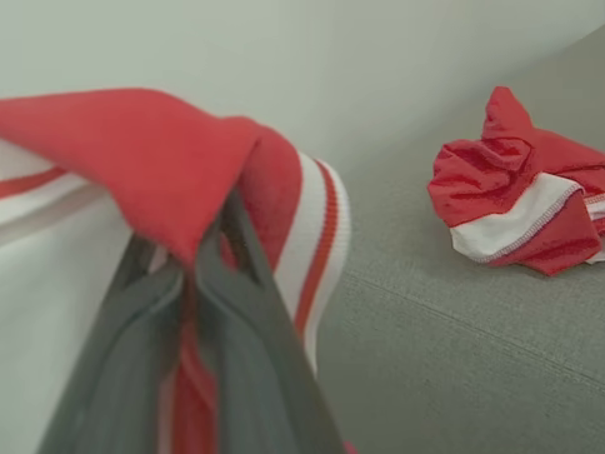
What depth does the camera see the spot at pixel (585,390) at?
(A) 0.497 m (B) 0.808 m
(A)
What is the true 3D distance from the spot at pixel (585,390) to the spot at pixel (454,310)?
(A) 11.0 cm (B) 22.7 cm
(A)
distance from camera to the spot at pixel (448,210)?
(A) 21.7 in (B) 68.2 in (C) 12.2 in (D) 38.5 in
(A)
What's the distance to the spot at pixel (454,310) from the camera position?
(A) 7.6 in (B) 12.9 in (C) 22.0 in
(C)
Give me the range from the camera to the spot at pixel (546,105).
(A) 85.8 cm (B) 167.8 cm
(A)
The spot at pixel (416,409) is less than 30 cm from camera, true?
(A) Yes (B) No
(B)
